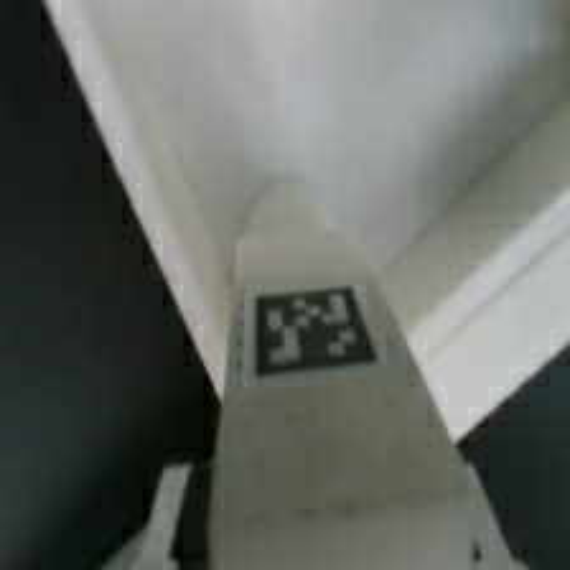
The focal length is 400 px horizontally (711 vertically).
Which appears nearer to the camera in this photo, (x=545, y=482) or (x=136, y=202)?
(x=136, y=202)

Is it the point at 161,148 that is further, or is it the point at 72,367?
the point at 72,367

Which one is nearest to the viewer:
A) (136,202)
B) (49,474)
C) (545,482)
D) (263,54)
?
(136,202)

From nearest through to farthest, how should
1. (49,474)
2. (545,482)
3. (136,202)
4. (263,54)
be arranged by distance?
(136,202), (263,54), (49,474), (545,482)

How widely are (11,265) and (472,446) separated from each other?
0.558ft

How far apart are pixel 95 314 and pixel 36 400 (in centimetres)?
3.0

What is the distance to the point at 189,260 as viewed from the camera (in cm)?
10.7

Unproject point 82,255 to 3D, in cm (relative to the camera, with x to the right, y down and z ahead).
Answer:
(-6.7, -0.4, 13.0)

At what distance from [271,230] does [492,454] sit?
0.352ft

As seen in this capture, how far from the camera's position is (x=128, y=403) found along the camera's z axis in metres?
0.145

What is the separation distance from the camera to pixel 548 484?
0.170 metres

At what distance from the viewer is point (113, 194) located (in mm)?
127

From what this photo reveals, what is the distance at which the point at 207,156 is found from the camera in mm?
125

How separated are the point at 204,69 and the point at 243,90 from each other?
0.012m

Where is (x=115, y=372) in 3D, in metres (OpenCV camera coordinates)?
(-0.061, 0.018, 0.141)

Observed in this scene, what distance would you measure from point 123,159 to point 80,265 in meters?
0.047

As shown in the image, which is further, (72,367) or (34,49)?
(72,367)

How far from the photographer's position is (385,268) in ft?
0.454

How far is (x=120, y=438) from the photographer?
14.8 cm

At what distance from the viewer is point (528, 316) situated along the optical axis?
4.58 inches

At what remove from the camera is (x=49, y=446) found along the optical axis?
0.146m

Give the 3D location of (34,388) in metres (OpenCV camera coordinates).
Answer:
(-0.088, 0.021, 0.140)

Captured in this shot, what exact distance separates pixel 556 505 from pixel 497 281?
0.099 m
